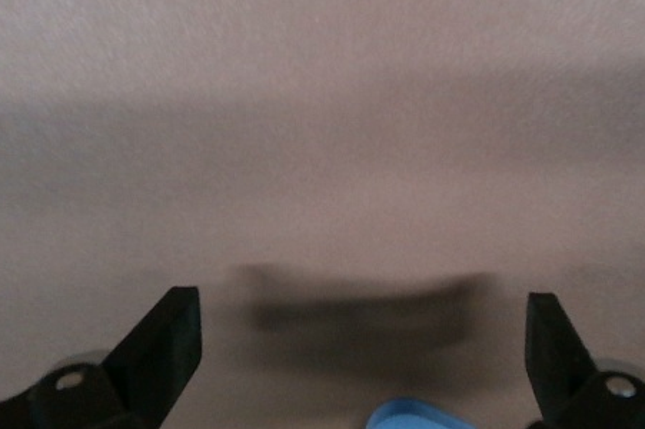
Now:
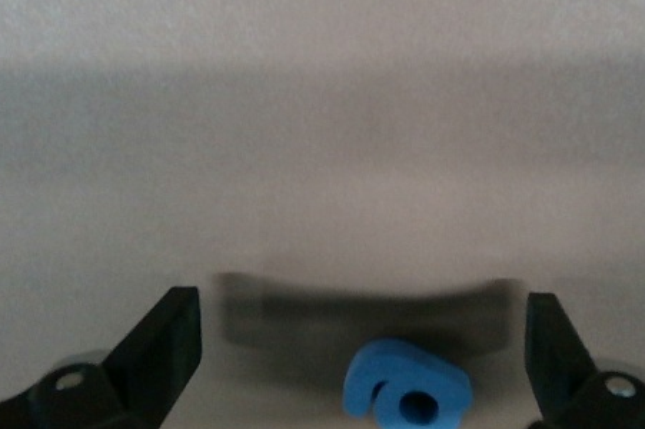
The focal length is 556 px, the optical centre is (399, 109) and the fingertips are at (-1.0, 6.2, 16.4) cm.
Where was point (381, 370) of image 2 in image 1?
[398, 428]
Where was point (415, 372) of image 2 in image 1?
out of view
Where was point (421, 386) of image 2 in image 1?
out of view
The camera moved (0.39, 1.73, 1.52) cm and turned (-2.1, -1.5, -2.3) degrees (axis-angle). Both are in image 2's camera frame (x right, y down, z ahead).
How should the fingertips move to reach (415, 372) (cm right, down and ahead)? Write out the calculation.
Match in image 1: out of view, so can't triangulate
Depth ≈ 15.0 cm
Right of the camera = (x - centre x) * depth / focal length = (415 - 399) * 15.0 / 556 = 0.4 cm
Down from the camera = (y - centre y) * depth / focal length = (372 - 109) * 15.0 / 556 = 7.1 cm
Offset = (right, down, depth) - fingertips = (0.4, 7.1, 15.0) - (-1.0, 6.2, 16.4) = (1.4, 0.9, -1.4) cm
Is that point where the fingertips would close? yes
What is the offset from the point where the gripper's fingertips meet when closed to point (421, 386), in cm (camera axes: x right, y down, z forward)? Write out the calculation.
Match in image 1: out of view, so can't triangulate
Depth ≈ 15.0 cm
Right of the camera = (x - centre x) * depth / focal length = (421 - 399) * 15.0 / 556 = 0.6 cm
Down from the camera = (y - centre y) * depth / focal length = (386 - 109) * 15.0 / 556 = 7.5 cm
Offset = (right, down, depth) - fingertips = (0.6, 7.5, 15.0) - (-1.0, 6.2, 16.4) = (1.6, 1.3, -1.4) cm
Is that point where the fingertips would close? maybe
